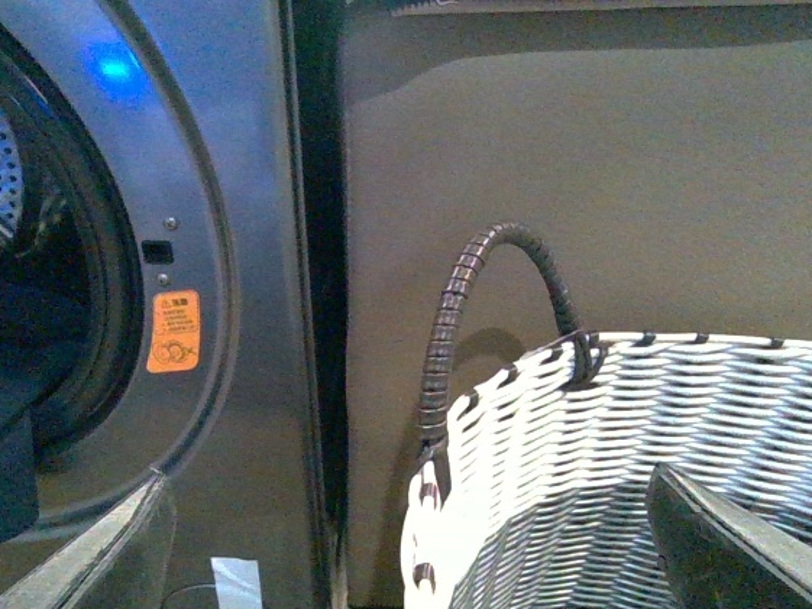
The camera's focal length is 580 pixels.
To grasp the orange sticker, the gripper must open about 0.03m.
Of the washing machine at (96, 152) and the dark handle, the one with the larger depth is the washing machine.
The segment joining the dark handle at (501, 235) and the woven basket at (540, 593) has a length of 0.29m.
